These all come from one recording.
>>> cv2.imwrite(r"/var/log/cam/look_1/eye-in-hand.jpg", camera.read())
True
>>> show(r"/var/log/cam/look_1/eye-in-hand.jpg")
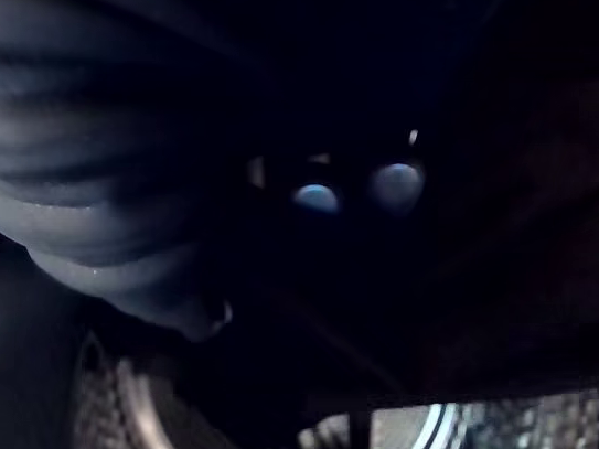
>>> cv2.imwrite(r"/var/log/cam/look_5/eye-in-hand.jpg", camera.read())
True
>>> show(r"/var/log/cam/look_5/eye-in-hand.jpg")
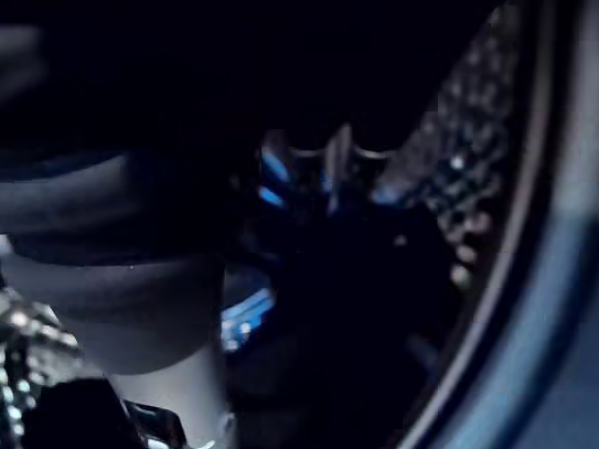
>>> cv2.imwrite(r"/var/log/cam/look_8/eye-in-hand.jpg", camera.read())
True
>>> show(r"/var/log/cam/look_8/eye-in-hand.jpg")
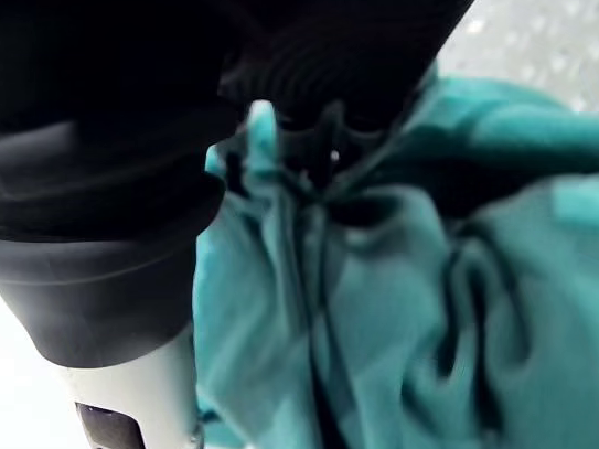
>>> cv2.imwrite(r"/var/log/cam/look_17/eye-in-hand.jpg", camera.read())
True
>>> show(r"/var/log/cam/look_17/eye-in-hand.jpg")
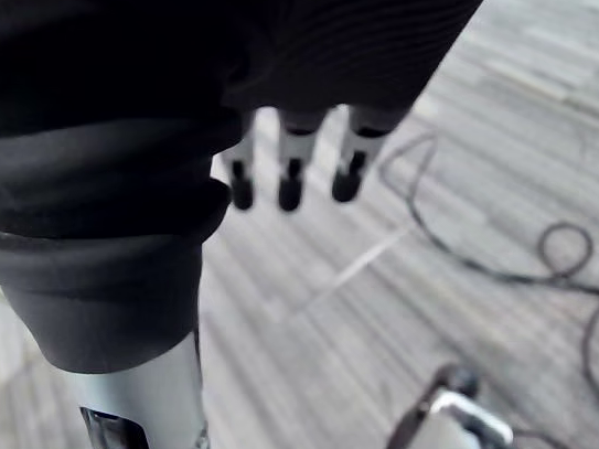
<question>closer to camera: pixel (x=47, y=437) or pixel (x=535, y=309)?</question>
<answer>Pixel (x=535, y=309)</answer>
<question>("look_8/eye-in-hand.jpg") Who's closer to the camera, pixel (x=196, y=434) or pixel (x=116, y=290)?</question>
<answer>Pixel (x=116, y=290)</answer>
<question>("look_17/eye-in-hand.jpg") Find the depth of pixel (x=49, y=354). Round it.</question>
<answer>Approx. 6 cm</answer>
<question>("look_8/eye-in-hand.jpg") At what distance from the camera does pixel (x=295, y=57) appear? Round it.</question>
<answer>Approx. 7 cm</answer>
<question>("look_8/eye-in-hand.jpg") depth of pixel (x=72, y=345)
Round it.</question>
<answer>Approx. 6 cm</answer>
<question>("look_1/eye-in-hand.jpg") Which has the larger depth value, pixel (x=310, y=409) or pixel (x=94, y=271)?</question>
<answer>Pixel (x=310, y=409)</answer>
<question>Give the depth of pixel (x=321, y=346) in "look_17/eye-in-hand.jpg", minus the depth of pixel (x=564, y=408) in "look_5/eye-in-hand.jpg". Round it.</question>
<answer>47 cm</answer>
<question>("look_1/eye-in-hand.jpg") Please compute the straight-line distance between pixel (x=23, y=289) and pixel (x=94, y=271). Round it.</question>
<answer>Approx. 9 cm</answer>
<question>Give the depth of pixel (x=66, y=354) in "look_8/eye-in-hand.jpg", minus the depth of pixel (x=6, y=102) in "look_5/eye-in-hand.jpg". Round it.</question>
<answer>2 cm</answer>
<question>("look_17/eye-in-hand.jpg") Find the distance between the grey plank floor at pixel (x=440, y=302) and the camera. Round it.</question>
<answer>Approx. 51 cm</answer>
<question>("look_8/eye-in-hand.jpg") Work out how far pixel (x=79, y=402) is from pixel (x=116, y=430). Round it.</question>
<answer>Approx. 1 cm</answer>
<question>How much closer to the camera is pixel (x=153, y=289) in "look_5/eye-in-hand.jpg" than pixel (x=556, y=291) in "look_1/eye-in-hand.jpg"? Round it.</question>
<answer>2 cm</answer>
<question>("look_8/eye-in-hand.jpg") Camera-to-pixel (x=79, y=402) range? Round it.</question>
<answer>Approx. 7 cm</answer>
